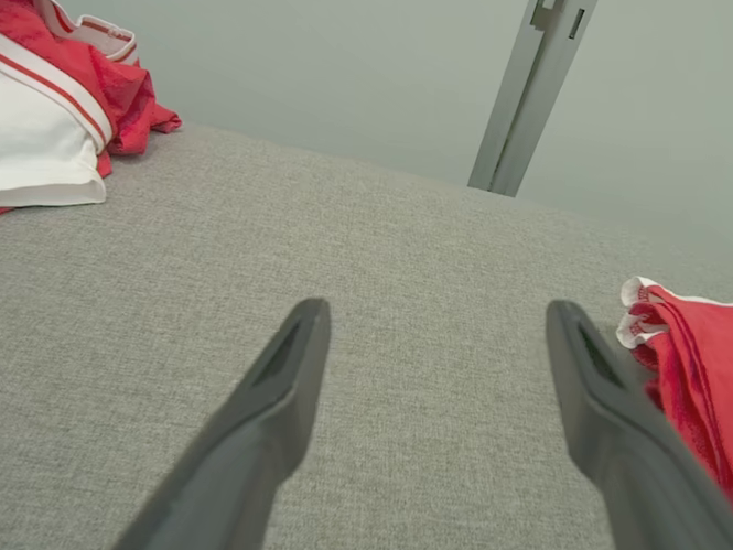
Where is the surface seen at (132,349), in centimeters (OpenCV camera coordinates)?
(-9.5, 3.1, 22.7)

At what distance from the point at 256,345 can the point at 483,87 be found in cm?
55.9

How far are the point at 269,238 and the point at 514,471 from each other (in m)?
0.181

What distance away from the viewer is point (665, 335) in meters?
0.231

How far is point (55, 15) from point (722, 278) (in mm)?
499

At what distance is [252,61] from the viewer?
2.229ft

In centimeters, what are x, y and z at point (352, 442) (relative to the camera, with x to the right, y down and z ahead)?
(-0.5, 6.6, 21.0)

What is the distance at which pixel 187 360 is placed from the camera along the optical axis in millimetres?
228

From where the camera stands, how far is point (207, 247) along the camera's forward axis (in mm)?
292

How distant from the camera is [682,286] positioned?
36.9cm

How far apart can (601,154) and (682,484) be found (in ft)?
2.488

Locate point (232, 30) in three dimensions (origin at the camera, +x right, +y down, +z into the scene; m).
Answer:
(-0.159, -0.293, 0.660)

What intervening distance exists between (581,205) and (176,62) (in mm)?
582

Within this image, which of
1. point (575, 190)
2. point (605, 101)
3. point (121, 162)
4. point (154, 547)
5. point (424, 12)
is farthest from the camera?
point (575, 190)

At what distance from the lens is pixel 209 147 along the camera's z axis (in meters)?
0.405

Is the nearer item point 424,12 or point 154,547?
point 154,547

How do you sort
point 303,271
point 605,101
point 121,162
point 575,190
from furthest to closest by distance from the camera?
point 575,190 > point 605,101 > point 121,162 > point 303,271

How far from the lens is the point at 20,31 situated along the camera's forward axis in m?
0.306

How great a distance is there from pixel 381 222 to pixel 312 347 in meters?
0.263

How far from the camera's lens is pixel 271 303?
264mm

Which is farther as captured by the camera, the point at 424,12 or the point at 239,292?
the point at 424,12

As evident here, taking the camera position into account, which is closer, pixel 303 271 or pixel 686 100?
pixel 303 271

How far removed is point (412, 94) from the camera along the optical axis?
2.276ft
